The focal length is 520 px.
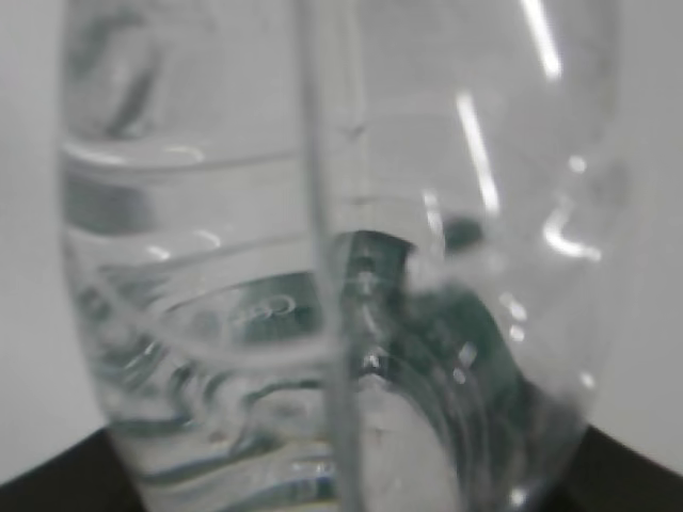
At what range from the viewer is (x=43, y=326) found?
29.9 cm

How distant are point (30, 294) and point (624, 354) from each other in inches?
12.92

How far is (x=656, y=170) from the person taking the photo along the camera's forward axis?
28.5cm

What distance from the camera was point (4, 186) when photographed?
0.274 metres

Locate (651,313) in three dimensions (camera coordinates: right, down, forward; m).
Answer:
(0.163, 0.040, 0.280)

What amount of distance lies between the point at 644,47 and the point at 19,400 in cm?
38.7

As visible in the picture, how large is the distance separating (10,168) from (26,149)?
0.059ft

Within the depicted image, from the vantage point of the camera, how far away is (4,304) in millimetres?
270

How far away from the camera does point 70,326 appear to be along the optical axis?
327 millimetres

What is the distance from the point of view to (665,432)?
267 millimetres

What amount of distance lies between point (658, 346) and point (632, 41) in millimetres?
169

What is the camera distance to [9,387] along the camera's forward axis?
270 mm

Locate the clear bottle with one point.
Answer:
(215, 244)

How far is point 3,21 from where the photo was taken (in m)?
0.278

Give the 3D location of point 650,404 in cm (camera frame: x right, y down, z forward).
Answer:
(15.9, 8.7, 27.4)
